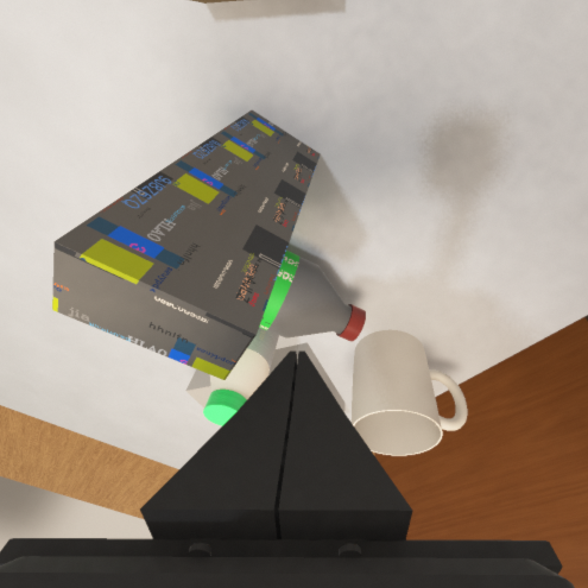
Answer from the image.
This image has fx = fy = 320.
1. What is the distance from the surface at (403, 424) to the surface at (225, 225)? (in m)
0.28 m
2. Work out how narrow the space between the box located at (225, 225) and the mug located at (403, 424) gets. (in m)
0.16 m
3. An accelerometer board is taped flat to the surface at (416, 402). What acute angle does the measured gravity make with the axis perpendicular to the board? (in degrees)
90°
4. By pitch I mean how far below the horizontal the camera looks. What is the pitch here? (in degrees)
50°
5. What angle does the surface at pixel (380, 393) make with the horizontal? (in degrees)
90°
